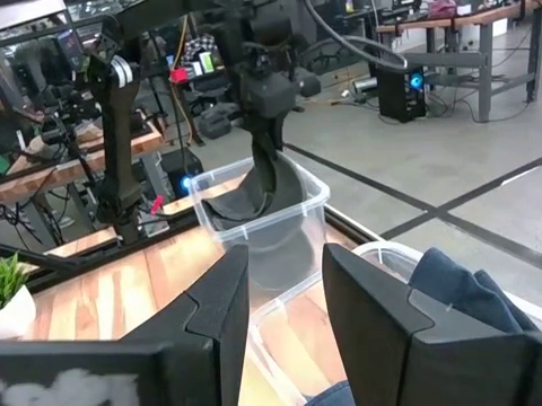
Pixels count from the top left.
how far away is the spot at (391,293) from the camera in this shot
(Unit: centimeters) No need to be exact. roughly 8 cm
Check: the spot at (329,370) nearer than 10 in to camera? no
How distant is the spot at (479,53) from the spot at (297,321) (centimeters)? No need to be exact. roughly 324 cm
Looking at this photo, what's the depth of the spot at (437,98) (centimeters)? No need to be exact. roughly 363 cm
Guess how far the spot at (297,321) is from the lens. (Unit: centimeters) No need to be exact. roughly 52 cm
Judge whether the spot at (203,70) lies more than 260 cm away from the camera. yes
